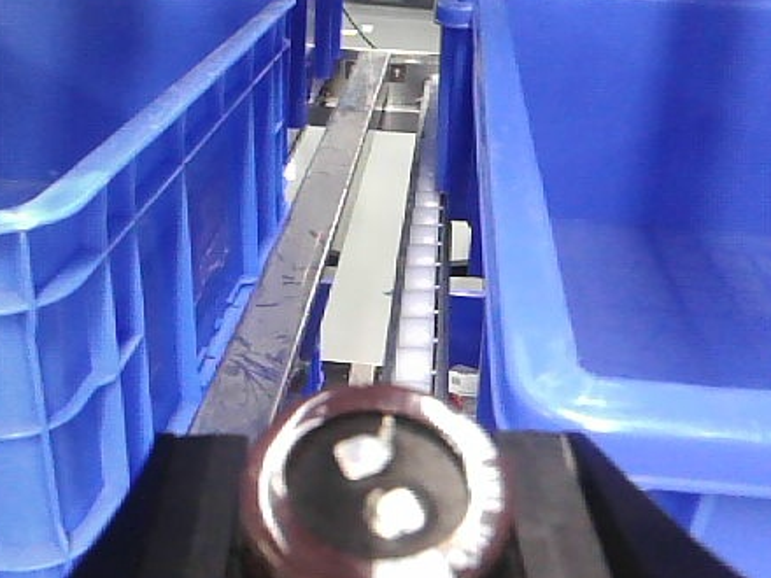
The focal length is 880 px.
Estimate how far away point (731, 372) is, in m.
0.501
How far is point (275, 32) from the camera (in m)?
0.555
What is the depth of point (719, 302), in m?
0.565
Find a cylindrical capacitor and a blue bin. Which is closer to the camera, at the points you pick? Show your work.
Cylindrical capacitor: at (374, 508), depth ~ 9.0 cm
Blue bin: at (0, 289), depth ~ 25.4 cm
Compare the depths: 9.0 < 25.4
Closer: cylindrical capacitor
